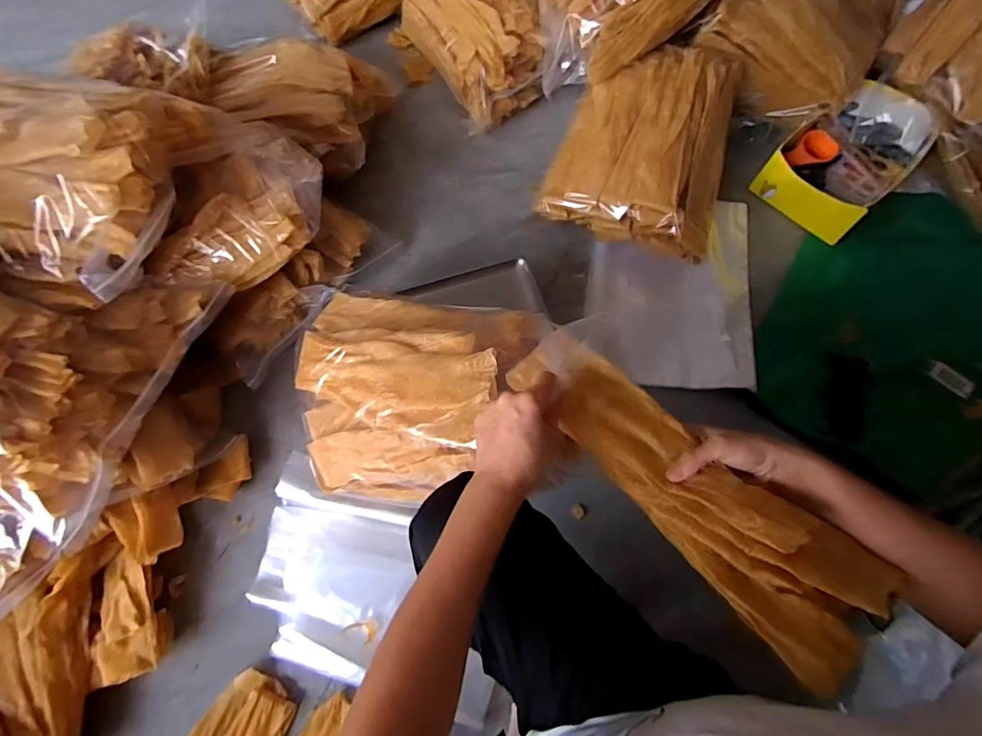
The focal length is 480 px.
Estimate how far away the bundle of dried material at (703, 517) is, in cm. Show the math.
Edges: (541, 339), (860, 660)
Real size ≈ 41.8 cm
Apparent size = √((860 - 541)² + (660 - 339)²) = 453 px
Distance = focal length · real size / apparent size = 480 · 41.8 / 453 = 44.3 cm
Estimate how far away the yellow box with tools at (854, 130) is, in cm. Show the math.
Edges: (786, 217), (913, 98)
Real size ≈ 38.4 cm
Apparent size = √((913 - 786)² + (217 - 98)²) = 174 px
Distance = focal length · real size / apparent size = 480 · 38.4 / 174 = 105.9 cm
